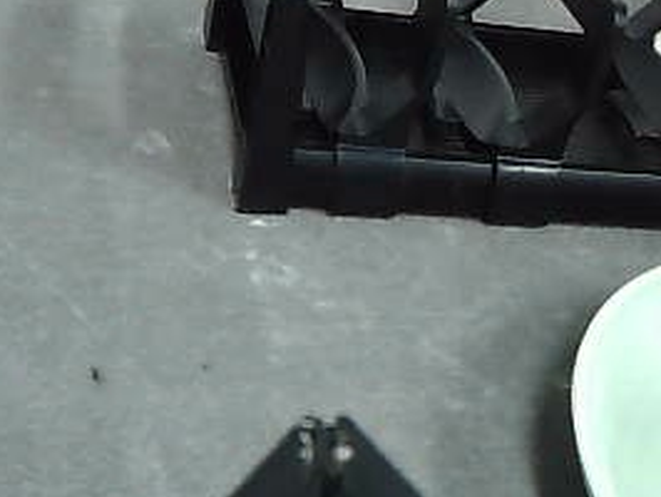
depth from camera for the spot at pixel 192,269
It's about 12.7 inches away.
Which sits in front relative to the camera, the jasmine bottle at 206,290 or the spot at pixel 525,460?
This photo doesn't show any jasmine bottle.
How far off is the spot at pixel 113,264 from whoever took this picture?
It's 12.4 inches away.
Give the pixel coordinates of the rack.
505,103
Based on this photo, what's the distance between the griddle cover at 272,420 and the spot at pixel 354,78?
No griddle cover in view, so I can't say.
